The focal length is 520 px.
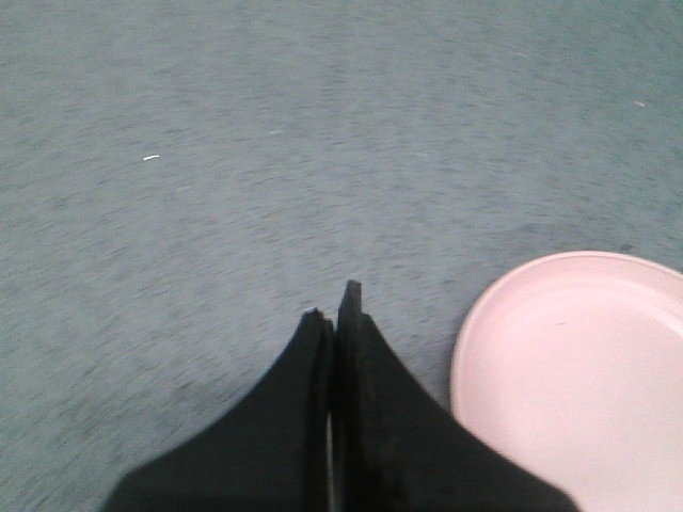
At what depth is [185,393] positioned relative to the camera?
0.993ft

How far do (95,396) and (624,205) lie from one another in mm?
370

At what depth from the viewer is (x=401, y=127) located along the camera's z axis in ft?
1.355

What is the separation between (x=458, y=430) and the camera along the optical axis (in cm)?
7.3

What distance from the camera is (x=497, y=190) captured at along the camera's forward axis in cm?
38.3

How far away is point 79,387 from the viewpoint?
30.3 centimetres

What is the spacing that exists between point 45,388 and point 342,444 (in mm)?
270

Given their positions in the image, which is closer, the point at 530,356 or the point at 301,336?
the point at 301,336

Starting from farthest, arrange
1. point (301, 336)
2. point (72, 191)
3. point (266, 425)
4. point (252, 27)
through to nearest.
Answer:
point (252, 27) → point (72, 191) → point (301, 336) → point (266, 425)

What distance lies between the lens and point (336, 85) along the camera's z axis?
1.425 feet

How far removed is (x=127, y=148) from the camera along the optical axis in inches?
15.50

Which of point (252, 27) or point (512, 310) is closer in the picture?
point (512, 310)

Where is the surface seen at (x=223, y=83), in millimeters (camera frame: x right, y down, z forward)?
(-98, -122, 432)

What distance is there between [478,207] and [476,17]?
213 millimetres

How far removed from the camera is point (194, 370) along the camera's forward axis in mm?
310

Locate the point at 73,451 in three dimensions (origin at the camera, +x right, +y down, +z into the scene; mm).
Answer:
(-146, 119, 285)

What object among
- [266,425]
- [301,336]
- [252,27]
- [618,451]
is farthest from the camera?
[252,27]

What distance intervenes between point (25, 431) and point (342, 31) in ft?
1.255

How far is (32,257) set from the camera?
345mm

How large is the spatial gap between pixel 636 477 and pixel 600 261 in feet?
0.399

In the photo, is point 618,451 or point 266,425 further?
point 618,451

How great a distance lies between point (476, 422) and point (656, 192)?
22.8cm

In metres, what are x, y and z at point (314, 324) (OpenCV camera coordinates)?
(-0.006, 0.020, 0.113)
